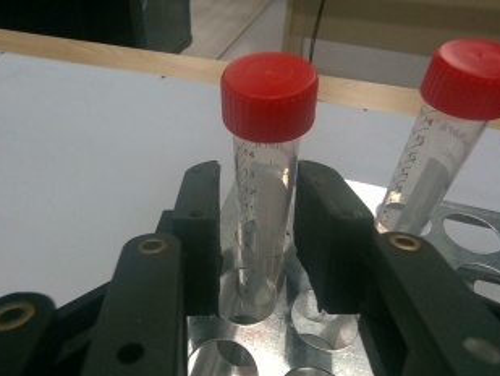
1. Judging by the image, how wide do you think the red screw cap @ column 269, row 80 is in centimeters?
1.8
2. Depth estimate for the red screw cap @ column 269, row 80, please. Measure in centimeters.
6.5
